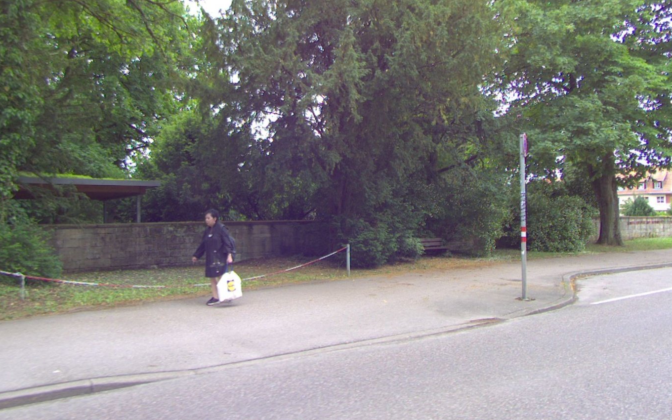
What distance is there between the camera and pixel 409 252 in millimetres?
15869

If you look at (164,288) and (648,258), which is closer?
(164,288)

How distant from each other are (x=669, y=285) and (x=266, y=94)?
9774mm

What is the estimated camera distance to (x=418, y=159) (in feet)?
56.6

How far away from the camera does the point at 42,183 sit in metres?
12.4

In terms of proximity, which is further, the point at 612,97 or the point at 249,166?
the point at 612,97

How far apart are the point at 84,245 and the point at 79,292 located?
15.2 ft

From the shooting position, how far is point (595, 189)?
83.9ft

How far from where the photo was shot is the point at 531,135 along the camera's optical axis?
17.2 metres

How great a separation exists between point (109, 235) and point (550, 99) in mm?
16453

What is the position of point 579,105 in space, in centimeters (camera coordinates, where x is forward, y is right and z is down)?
(1707, 803, -334)

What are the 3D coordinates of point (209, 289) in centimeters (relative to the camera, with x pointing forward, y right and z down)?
(810, -216, 129)

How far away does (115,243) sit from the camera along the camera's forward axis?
42.6 ft

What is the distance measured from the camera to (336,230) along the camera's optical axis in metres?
13.8

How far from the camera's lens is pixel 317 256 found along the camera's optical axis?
14.6 m

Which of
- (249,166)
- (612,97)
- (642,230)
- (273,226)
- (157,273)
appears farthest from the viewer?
(642,230)

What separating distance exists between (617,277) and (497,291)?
4757mm

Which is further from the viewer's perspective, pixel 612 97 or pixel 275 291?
pixel 612 97

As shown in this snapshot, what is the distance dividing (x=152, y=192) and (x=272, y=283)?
26.3ft

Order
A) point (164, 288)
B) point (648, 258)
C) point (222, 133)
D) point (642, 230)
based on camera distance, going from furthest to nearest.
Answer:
point (642, 230) → point (648, 258) → point (222, 133) → point (164, 288)

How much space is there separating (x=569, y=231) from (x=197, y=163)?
1536cm

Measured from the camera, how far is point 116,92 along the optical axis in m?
21.2

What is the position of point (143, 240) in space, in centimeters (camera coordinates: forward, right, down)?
(1340, -550, 85)
